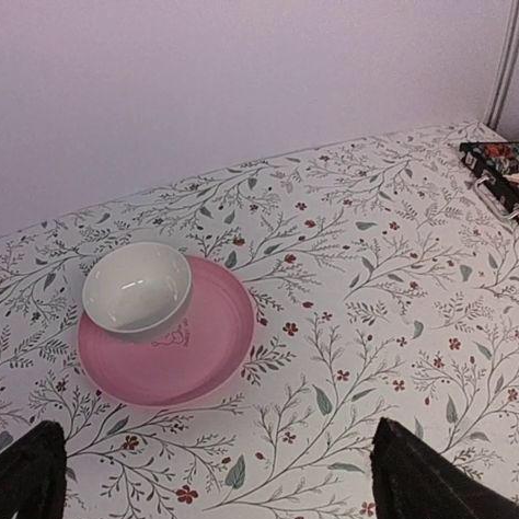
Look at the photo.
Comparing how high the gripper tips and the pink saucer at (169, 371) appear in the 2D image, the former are lower.
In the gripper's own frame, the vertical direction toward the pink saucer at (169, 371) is down.
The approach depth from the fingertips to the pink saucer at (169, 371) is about 0.226 metres.
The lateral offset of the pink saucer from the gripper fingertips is 0.052 metres left.
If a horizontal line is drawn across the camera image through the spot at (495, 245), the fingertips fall below it.
